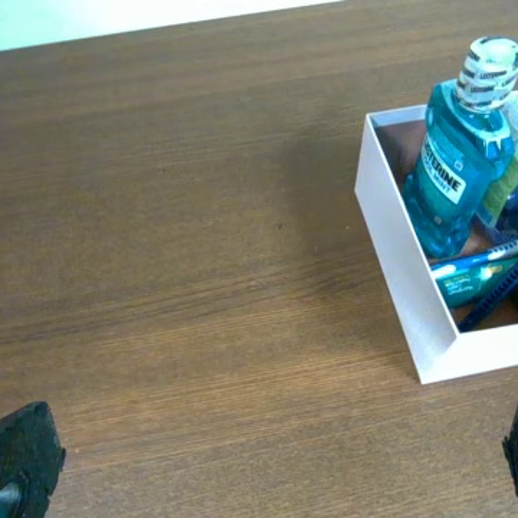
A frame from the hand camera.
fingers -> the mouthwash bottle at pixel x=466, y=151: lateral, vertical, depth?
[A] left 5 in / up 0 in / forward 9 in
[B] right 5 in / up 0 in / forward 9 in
B
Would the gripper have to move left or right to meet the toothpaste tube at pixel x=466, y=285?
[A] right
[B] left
A
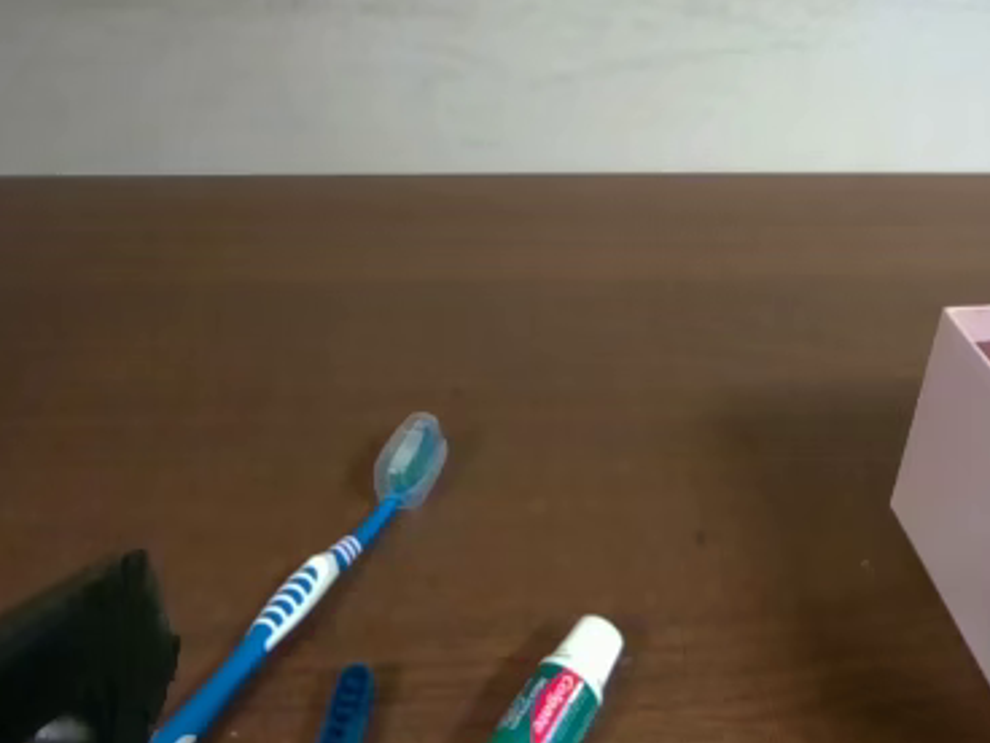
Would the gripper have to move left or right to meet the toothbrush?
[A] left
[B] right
A
